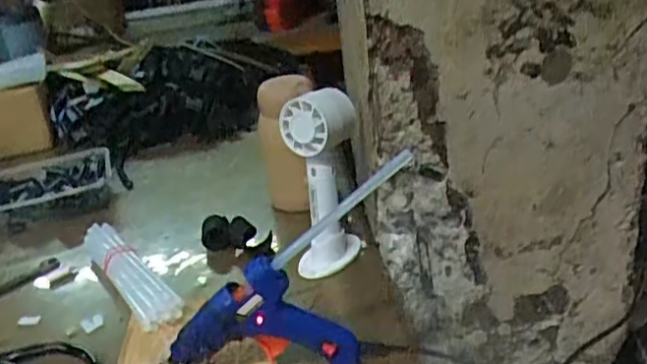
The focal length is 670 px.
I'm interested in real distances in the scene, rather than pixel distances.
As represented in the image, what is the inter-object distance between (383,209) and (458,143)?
0.416 feet

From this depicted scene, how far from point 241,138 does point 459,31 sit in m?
0.550

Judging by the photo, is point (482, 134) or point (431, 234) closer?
point (482, 134)

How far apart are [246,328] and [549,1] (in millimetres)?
315

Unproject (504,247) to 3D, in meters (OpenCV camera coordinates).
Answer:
(0.150, 0.054, 0.554)

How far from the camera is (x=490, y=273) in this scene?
1.848ft

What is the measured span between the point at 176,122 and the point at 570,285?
68.5cm

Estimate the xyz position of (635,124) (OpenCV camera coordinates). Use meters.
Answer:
(0.244, -0.045, 0.523)

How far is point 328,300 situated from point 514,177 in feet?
0.668

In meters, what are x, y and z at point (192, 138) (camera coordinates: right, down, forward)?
(-0.209, -0.070, 1.062)

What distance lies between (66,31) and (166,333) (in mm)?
1102

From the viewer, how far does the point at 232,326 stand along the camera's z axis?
47.5 centimetres

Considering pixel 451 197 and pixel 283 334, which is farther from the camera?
pixel 451 197

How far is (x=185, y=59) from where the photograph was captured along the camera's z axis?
1.110 meters

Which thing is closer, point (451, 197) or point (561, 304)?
point (451, 197)

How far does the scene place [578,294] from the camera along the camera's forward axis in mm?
580

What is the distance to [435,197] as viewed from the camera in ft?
1.779

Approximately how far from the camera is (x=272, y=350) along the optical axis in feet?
1.597

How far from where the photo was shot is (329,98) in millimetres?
593

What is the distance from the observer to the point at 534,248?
0.554 m

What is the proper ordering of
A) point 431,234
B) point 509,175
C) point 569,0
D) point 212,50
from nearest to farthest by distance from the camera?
point 569,0
point 509,175
point 431,234
point 212,50

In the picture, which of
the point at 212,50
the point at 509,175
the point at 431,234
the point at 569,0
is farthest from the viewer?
the point at 212,50

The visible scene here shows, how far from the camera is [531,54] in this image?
1.600ft
